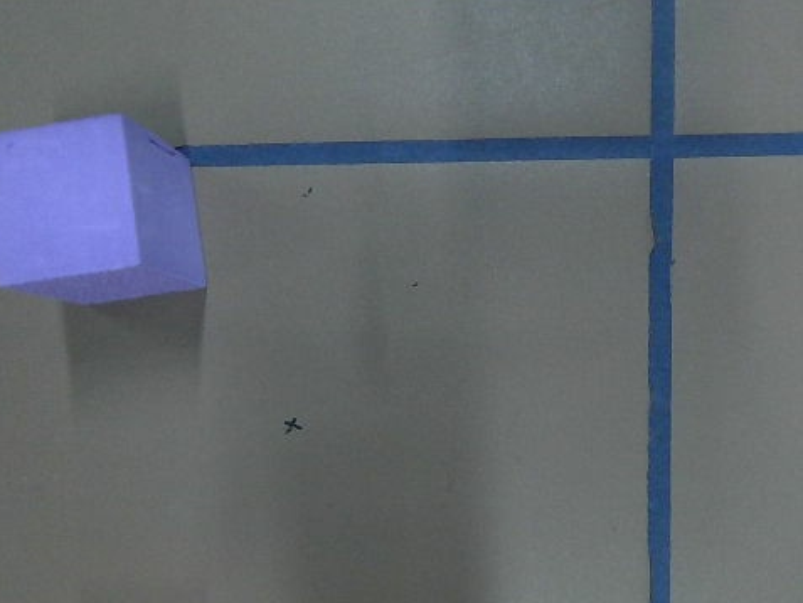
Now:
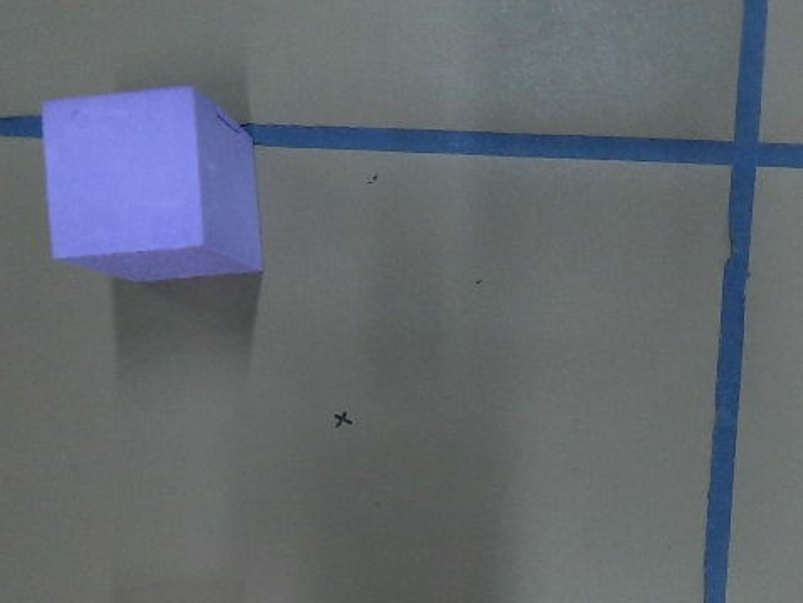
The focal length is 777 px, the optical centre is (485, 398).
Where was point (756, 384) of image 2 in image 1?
[687, 367]
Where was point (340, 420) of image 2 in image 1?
[290, 426]
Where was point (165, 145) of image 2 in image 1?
[98, 172]
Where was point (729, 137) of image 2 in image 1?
[646, 131]
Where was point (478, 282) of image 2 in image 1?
[415, 285]
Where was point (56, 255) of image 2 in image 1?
[0, 283]
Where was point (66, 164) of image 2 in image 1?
[4, 195]
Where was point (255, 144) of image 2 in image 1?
[192, 165]
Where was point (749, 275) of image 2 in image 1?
[674, 262]
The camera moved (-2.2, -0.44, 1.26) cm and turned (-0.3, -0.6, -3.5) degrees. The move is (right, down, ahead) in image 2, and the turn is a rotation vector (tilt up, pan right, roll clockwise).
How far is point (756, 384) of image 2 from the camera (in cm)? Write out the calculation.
Match in image 1: (687, 367)
Lens distortion: small
Corrected for the turn = (687, 367) rotated by (0.3, 0.6, 3.5) degrees = (697, 376)
Disparity in x = 697 - 756 = -59 px
Pixels from centre = 697 - 485 = 212 px
Depth = (focal length × move right - pixels from centre × move ahead) / disparity = (777 × (-2.2) - 212 × 1.26) / (-59) = (-1709.4 - 267.12) / (-59) = -1976.52 / (-59) = 33.5 cm
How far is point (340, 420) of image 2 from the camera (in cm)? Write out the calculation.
Match in image 1: (290, 426)
Lens distortion: small
Corrected for the turn = (290, 426) rotated by (0.3, 0.6, 3.5) degrees = (297, 410)
Disparity in x = 297 - 340 = -43 px
Pixels from centre = 297 - 485 = -188 px
Depth = (focal length × move right - pixels from centre × move ahead) / disparity = (777 × (-2.2) - (-188) × 1.26) / (-43) = (-1709.4 - (-236.88)) / (-43) = -1472.52 / (-43) = 34.2 cm
